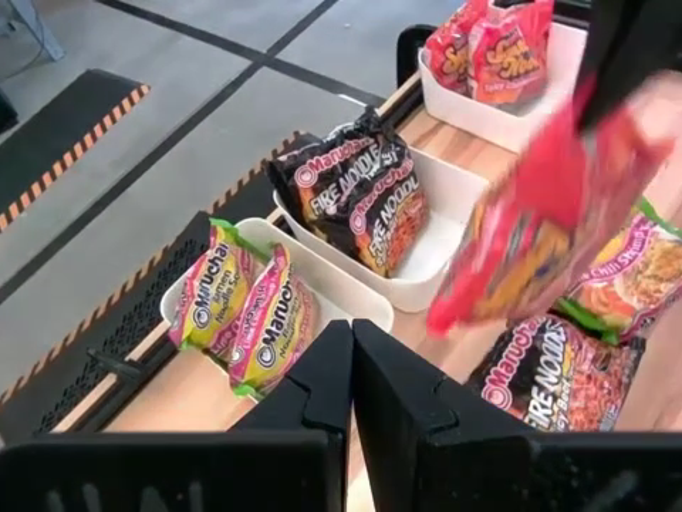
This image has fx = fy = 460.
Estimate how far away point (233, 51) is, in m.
2.26
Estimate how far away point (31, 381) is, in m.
1.49
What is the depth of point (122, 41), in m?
2.50
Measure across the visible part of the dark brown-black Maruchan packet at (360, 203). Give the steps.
Physical size ≈ 15.8 cm
Endpoints: (325, 138), (396, 269)
Apparent size = √((396 - 325)² + (269 - 138)²) = 149 px
